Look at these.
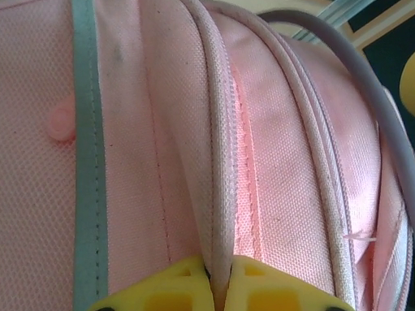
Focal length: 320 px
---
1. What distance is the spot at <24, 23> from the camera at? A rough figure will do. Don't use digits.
Twelve centimetres.
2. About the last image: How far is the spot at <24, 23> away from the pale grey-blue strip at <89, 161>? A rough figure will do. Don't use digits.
Six centimetres.
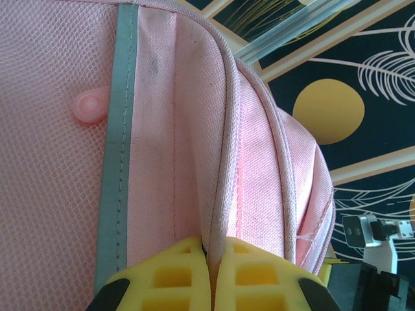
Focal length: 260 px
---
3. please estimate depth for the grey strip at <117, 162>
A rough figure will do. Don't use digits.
Twelve centimetres.
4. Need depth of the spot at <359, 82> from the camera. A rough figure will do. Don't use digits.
Sixty-five centimetres.
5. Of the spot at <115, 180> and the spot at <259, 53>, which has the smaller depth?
The spot at <115, 180>.
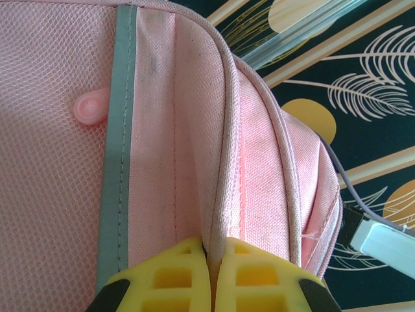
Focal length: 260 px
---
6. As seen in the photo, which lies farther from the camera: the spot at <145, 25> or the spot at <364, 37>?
The spot at <364, 37>.
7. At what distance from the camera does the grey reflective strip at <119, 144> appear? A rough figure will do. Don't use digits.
Twelve centimetres.
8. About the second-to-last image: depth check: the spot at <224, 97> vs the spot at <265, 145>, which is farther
The spot at <265, 145>.
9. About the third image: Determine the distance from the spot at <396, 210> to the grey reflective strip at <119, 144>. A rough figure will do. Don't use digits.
Seventy-five centimetres.
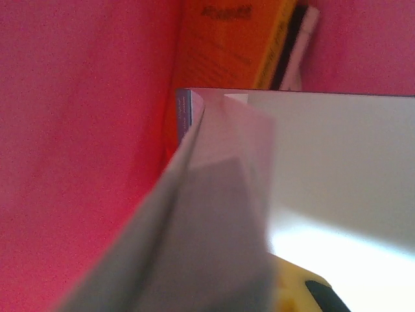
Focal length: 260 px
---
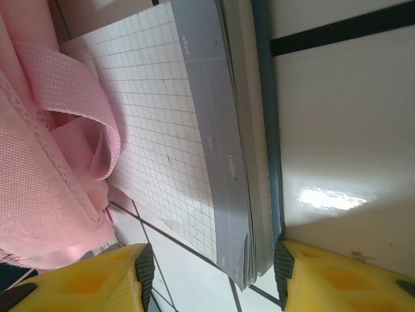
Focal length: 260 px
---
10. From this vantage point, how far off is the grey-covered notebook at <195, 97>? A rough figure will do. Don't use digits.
Eight centimetres.
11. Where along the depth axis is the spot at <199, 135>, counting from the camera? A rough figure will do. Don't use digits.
Nine centimetres.
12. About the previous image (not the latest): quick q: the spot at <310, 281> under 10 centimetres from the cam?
Yep.
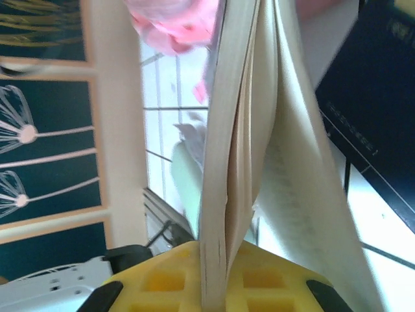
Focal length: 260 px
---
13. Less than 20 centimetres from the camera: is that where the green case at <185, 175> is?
Nope.
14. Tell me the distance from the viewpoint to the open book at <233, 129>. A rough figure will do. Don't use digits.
Six centimetres.
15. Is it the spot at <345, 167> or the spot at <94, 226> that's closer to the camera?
The spot at <345, 167>.
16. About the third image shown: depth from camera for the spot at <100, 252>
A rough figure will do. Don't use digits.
Eleven centimetres.
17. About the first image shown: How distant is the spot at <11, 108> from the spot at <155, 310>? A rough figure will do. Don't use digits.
Nine centimetres.
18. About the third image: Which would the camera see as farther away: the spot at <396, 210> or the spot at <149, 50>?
The spot at <396, 210>.
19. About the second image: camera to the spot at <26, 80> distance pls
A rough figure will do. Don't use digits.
Thirteen centimetres.
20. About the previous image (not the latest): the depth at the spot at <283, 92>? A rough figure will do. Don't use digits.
Seven centimetres.
